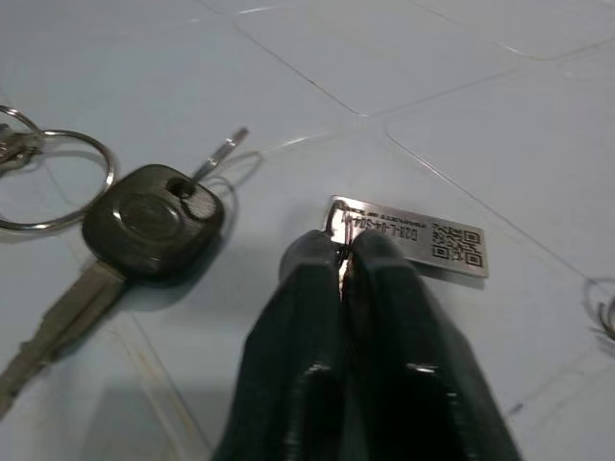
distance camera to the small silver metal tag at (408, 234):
0.117 meters
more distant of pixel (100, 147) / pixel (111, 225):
pixel (100, 147)
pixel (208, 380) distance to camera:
0.089 meters
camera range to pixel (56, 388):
0.086 meters
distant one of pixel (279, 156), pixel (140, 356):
pixel (279, 156)
